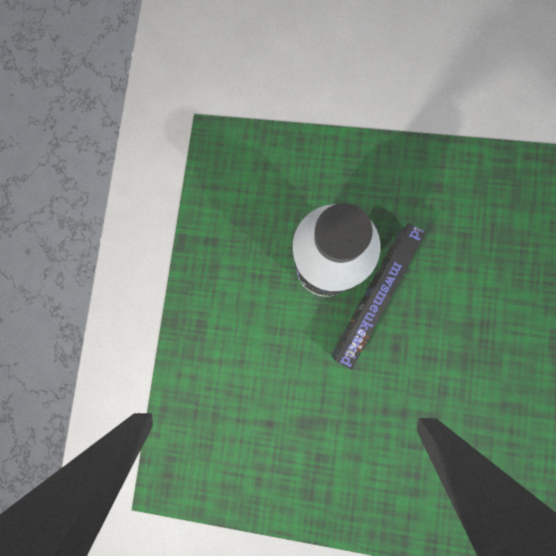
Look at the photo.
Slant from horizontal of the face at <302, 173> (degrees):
0
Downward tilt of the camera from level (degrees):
83
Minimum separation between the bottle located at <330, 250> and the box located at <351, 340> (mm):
14
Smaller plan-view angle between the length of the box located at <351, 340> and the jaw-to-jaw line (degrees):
61
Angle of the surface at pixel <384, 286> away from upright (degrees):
90
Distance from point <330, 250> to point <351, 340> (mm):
122
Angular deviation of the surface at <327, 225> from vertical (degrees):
90
